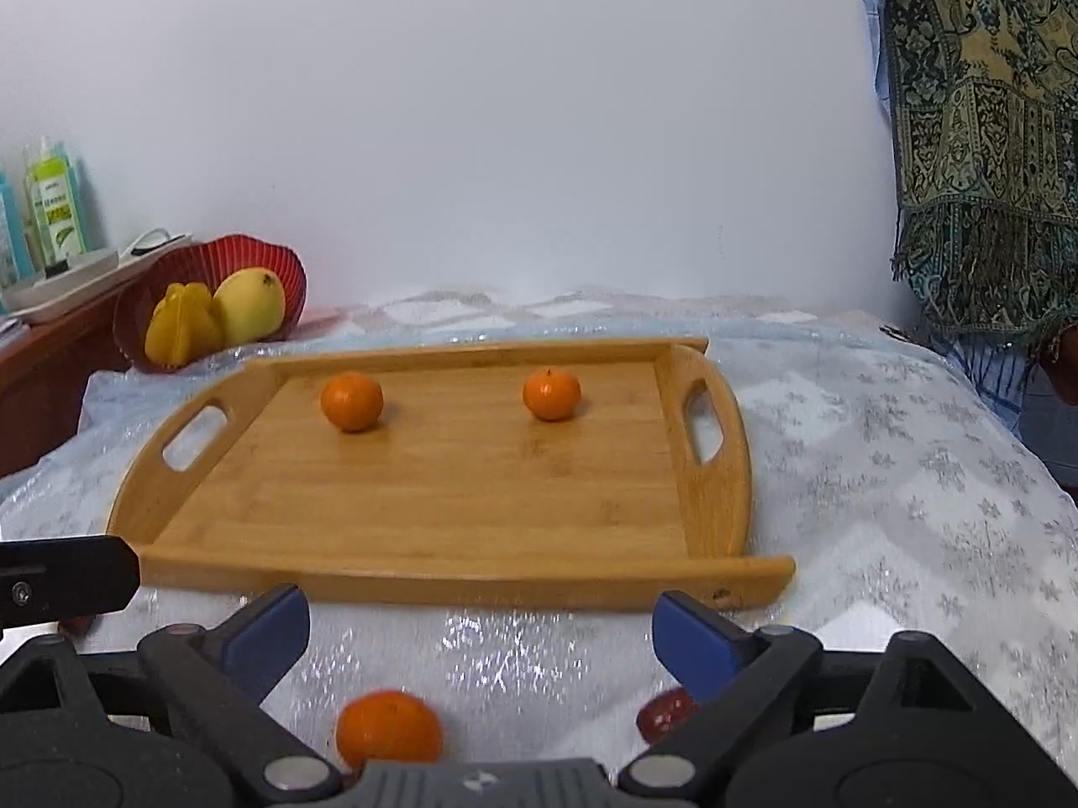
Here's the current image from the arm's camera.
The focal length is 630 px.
[request] Jaw opening for the smaller orange at (x=352, y=397)? Use inches.
[reply] 1.7 inches.
[request] camera to the wooden tray at (x=464, y=500) distance pls
Use inches.
[reply] 13.4 inches.
[request] Compute the depth of the smaller orange at (x=352, y=397) in camera coordinates. Use inches.
[reply] 15.9 inches.
[request] What distance is the red basket at (x=212, y=261) from the camera at? Use inches.
[reply] 26.6 inches.
